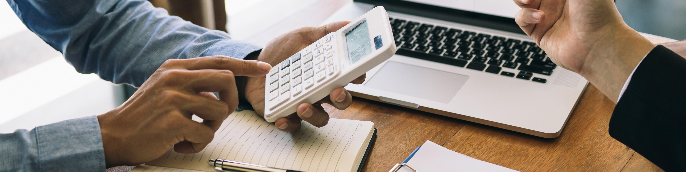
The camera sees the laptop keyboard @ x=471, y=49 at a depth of 597 mm.
